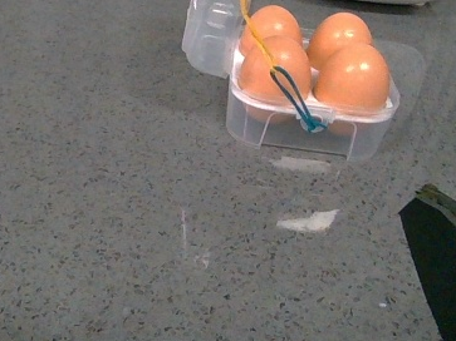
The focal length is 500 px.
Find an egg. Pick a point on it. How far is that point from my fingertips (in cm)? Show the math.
Where the fingertips would meet: at (199, 203), depth ≈ 10.2 cm
Egg: at (352, 84), depth ≈ 28.5 cm
Ahead = object depth − fingertip depth = 28.5 − 10.2 = 18.3 cm
Right of the fingertips ≈ 10.3 cm
Down from the fingertips ≈ -2.9 cm
Distance = √(ahead² + right² + down²) = √(18.3² + 10.3² + (-2.9)²) = 21.2 cm
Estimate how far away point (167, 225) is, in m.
0.25
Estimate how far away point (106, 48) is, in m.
0.41
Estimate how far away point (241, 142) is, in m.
0.31
